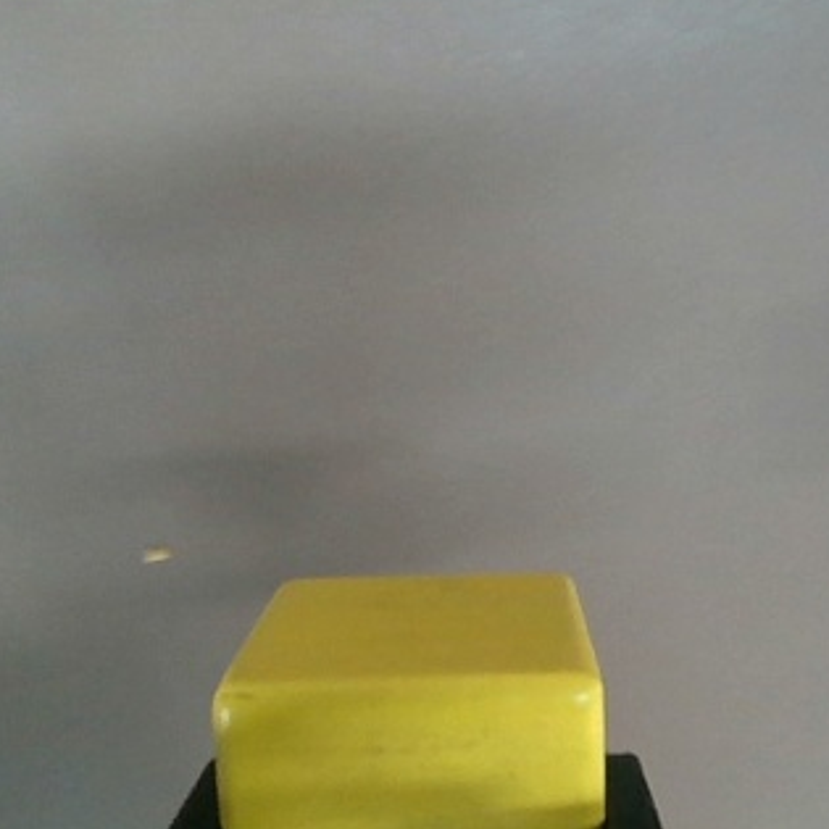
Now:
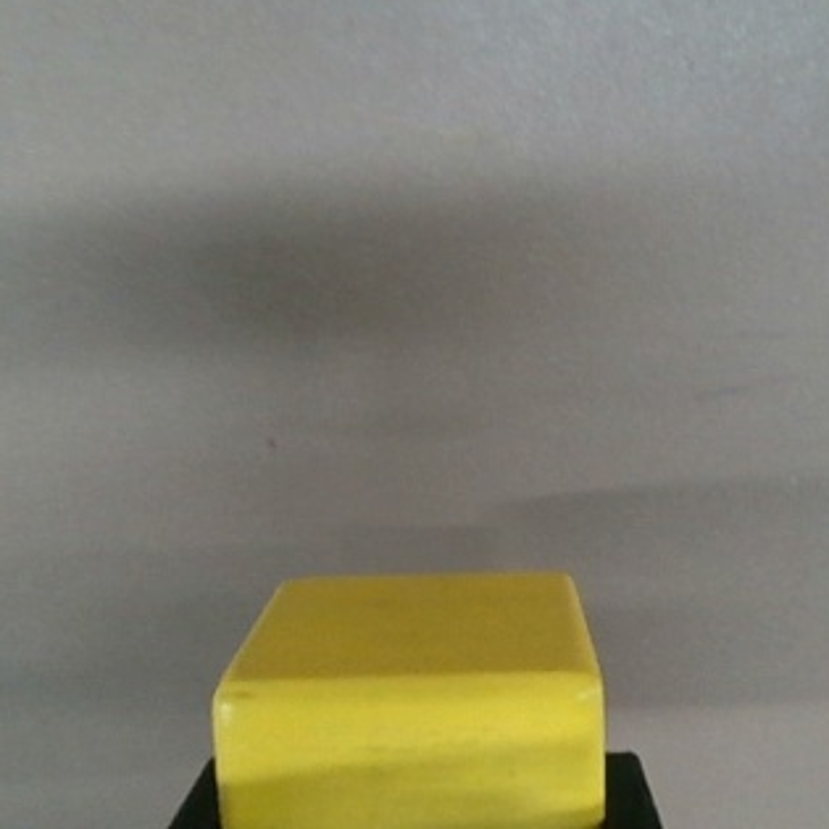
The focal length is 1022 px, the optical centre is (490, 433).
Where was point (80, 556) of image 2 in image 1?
[520, 499]
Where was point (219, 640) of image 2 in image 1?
[611, 545]
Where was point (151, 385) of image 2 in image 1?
[572, 383]
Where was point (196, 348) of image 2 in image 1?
[602, 357]
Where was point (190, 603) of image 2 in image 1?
[593, 523]
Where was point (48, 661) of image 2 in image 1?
[495, 571]
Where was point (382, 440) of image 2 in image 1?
[722, 404]
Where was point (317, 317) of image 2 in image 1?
[681, 330]
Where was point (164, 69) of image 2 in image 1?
[586, 184]
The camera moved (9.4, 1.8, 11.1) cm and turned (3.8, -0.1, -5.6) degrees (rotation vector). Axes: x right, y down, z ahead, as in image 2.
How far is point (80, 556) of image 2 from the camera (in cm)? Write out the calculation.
Same point in image 1: (520, 499)
Lens distortion: small
Without the rotation = (520, 499) rotated by (-3.8, 0.1, 5.6) degrees = (512, 570)
Shift in x = 512 - 80 = 432 px
Pixels from centre = 512 - 490 = 22 px
Depth = (focal length * move right - pixels from centre * move ahead) / shift = (1022 * 9.4 - 22 * 11.1) / 432 = (9606.8 - 244.2) / 432 = 9362.6 / 432 = 21.7 cm
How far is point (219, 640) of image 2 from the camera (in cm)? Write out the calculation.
Same point in image 1: (611, 545)
Lens distortion: small
Without the rotation = (611, 545) rotated by (-3.8, 0.1, 5.6) degrees = (599, 626)
Shift in x = 599 - 219 = 380 px
Pixels from centre = 599 - 490 = 109 px
Depth = (focal length * move right - pixels from centre * move ahead) / shift = (1022 * 9.4 - 109 * 11.1) / 380 = (9606.8 - 1209.9) / 380 = 8396.9 / 380 = 22.1 cm
